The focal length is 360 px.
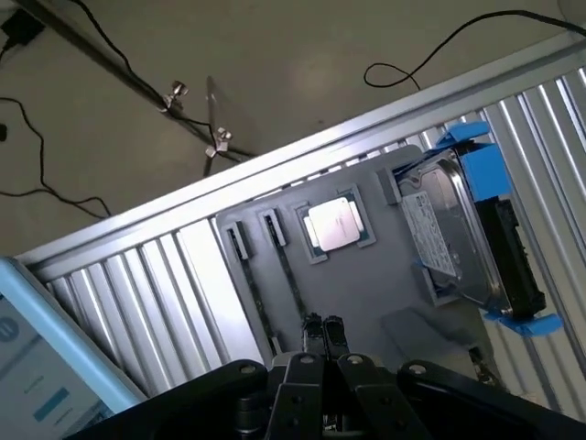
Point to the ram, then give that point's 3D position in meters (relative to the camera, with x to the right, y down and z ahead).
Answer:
(289,274), at (-0.002, 0.048, 0.341)

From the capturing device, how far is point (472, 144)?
193mm

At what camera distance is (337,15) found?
1.167 meters

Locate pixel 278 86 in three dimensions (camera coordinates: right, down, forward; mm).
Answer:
(-44, -446, 1168)

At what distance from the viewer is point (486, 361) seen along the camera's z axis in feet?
0.952

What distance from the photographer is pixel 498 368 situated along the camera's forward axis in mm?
338

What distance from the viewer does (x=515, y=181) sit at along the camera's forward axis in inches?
13.42

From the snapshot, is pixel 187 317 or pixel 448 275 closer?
pixel 448 275

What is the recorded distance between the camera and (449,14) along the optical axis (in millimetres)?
1144

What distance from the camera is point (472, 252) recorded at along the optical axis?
0.202 meters

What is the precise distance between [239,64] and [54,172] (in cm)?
71.7

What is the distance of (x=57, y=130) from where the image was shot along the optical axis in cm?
120.2

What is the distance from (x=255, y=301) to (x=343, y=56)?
1.043m

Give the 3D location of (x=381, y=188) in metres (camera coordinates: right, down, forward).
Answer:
(0.083, -0.033, 0.337)

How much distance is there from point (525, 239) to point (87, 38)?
1.502 feet

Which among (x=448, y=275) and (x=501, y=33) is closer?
(x=448, y=275)

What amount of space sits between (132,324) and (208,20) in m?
1.147

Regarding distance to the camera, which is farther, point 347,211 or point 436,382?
point 347,211
